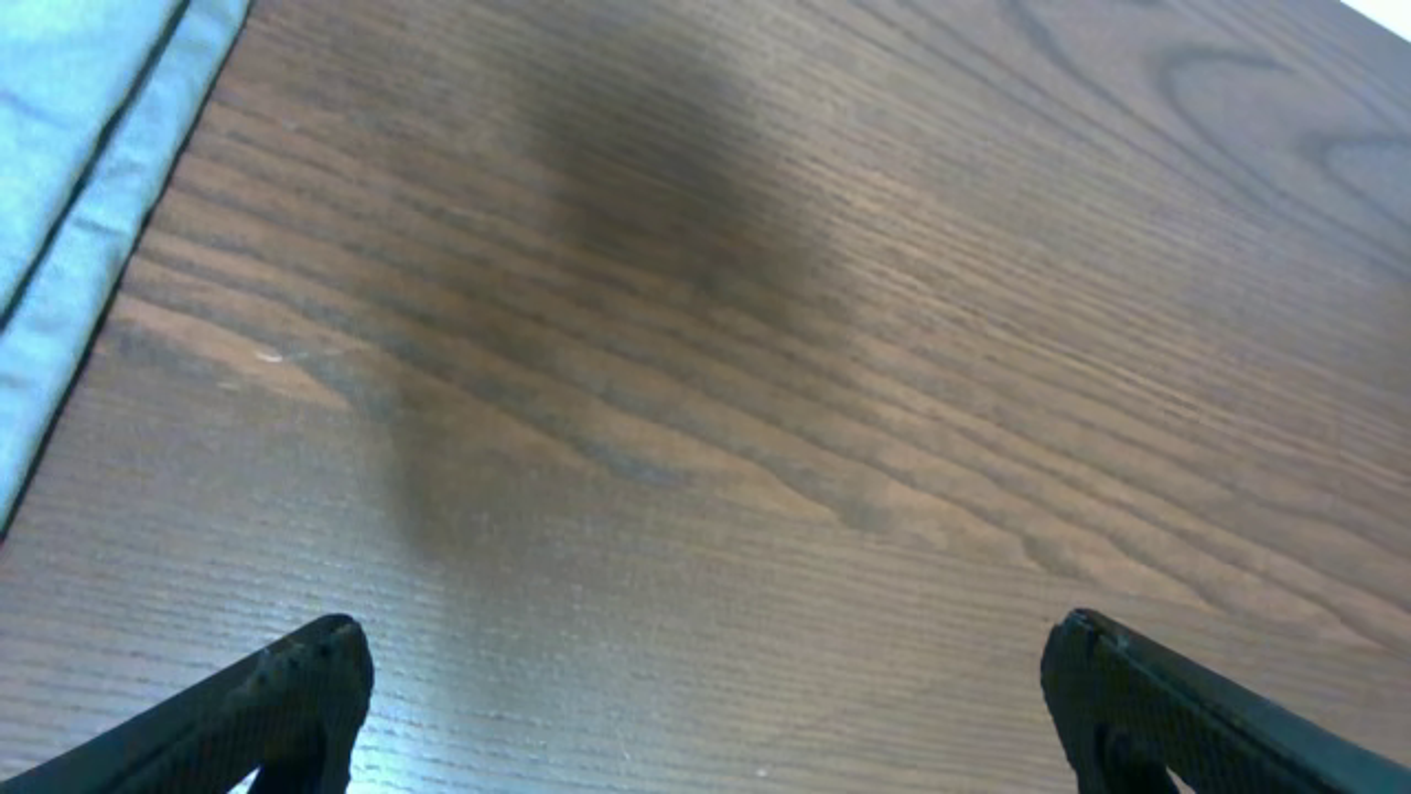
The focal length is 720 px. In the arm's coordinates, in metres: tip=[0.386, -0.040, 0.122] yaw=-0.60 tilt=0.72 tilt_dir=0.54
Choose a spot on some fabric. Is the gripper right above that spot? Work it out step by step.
Fabric: at (111, 62)
Where the gripper would land: (559, 584)
Error right in the image ≈ -0.128 m
Error up in the image ≈ 0.137 m
Image right, in the arm's axes = (cos(yaw), sin(yaw)) = (cos(-0.60), sin(-0.60)) = (0.825, -0.565)
Image up, in the arm's axes = (-sin(yaw), cos(yaw)) = (0.565, 0.825)
Move = error right × image right + error up × image up = -0.128 × (0.825, -0.565) + 0.137 × (0.565, 0.825) = (-0.028, 0.185) m
Goal = tip + move = (0.386, -0.040) + (-0.028, 0.185) = (0.358, 0.145) m
Distance to move = √((-0.028)² + 0.185²) = 0.187 m
Lined up (within 0.02 m)? 0.187 ≥ 0.02, so no
